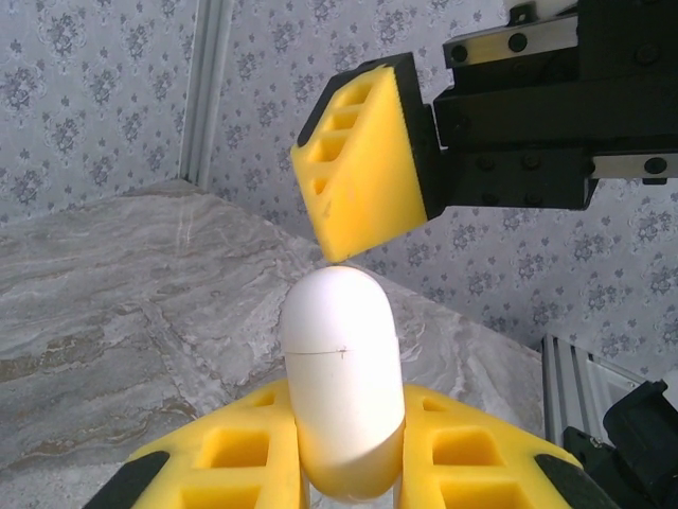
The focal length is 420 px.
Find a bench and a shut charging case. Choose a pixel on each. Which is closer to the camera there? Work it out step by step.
Bench: pixel (105, 319), depth ≈ 44.4 cm
Shut charging case: pixel (341, 361), depth ≈ 6.8 cm
Compare the depths: 6.8 < 44.4
Closer to the camera: shut charging case
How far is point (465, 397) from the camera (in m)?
0.509
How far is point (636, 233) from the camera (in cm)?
60.0
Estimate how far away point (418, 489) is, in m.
0.055
